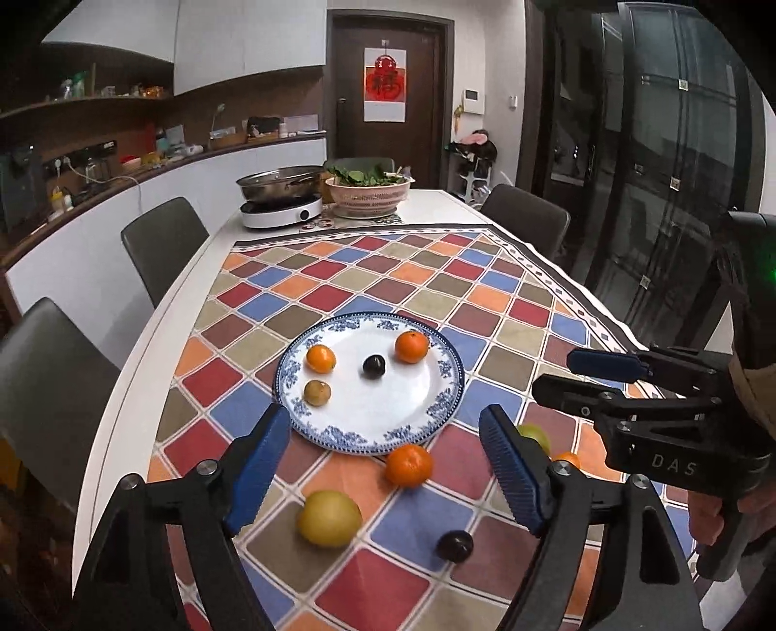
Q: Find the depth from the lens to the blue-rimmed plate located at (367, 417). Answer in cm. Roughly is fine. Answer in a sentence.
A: Measured from the camera, the blue-rimmed plate located at (367, 417) is 30 centimeters away.
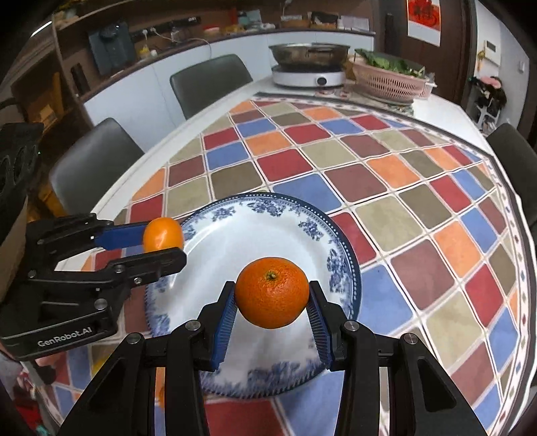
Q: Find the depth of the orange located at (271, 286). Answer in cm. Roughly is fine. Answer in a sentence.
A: Measured from the camera, the orange located at (271, 286) is 10 centimeters away.
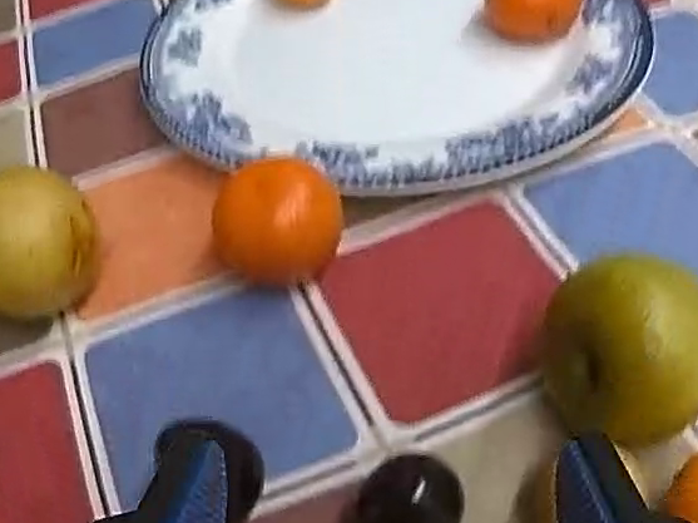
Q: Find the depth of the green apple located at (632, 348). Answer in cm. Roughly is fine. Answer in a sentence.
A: Measured from the camera, the green apple located at (632, 348) is 17 centimeters away.
